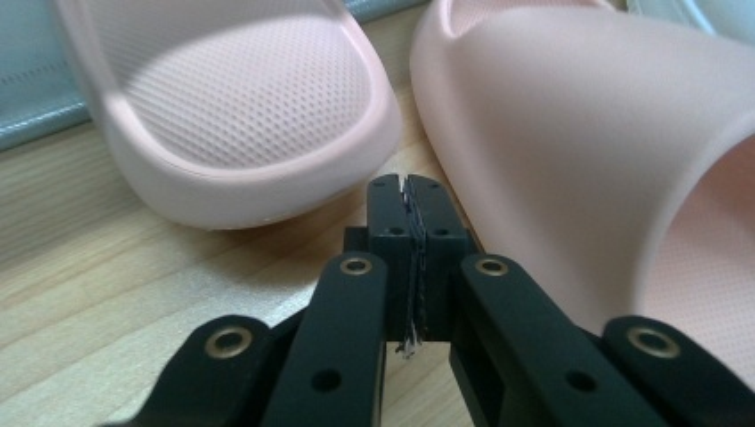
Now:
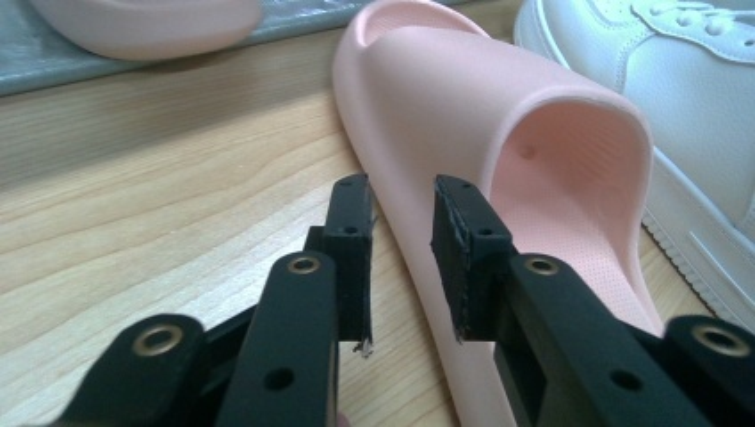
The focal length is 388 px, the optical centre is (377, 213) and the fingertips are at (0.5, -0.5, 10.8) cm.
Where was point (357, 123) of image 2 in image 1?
[445, 136]
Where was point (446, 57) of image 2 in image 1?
[580, 54]
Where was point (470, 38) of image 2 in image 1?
[608, 19]
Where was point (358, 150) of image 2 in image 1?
[449, 167]
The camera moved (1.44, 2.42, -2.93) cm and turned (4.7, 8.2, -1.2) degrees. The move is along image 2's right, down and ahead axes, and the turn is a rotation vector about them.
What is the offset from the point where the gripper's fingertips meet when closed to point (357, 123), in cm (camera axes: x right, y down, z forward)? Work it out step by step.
Match in image 1: (445, 136)
Lens distortion: small
Without the rotation = (445, 136) rotated by (-4.7, -8.2, 1.2) degrees = (389, 170)
Parallax in y = 170 − 123 = 47 px
Pixels from centre = 170 − 213 = -43 px
Depth = (focal length × move down − pixels from centre × move ahead) ÷ parallax = (388 × 2.42 − (-43) × (-2.93)) ÷ 47 = (938.96 − 125.99) ÷ 47 = 812.97 ÷ 47 = 17.3 cm
Right of the camera = (x − centre x) × depth ÷ focal length = (357 − 377) × 17.3 ÷ 388 = -0.9 cm
Down from the camera = (y − centre y) × depth ÷ focal length = (123 − 213) × 17.3 ÷ 388 = -4.0 cm
Offset = (right, down, depth) − fingertips = (-0.9, -4.0, 17.3) − (0.5, -0.5, 10.8) = (-1.4, -3.5, 6.5) cm
Between the fingers? no
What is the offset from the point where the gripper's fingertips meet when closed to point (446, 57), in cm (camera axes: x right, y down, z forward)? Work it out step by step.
Match in image 1: (580, 54)
Lens distortion: small
Without the rotation = (580, 54) rotated by (-4.7, -8.2, 1.2) degrees = (512, 102)
Parallax in x = 512 − 446 = 66 px
Pixels from centre = 512 − 377 = 135 px
Depth = (focal length × move right − pixels from centre × move ahead) ÷ parallax = (388 × 1.44 − 135 × (-2.93)) ÷ 66 = (558.72 − (-395.55)) ÷ 66 = 954.27 ÷ 66 = 14.5 cm
Right of the camera = (x − centre x) × depth ÷ focal length = (446 − 377) × 14.5 ÷ 388 = 2.6 cm
Down from the camera = (y − centre y) × depth ÷ focal length = (57 − 213) × 14.5 ÷ 388 = -5.8 cm
Offset = (right, down, depth) − fingertips = (2.6, -5.8, 14.5) − (0.5, -0.5, 10.8) = (2.1, -5.3, 3.7) cm
Between the fingers? no
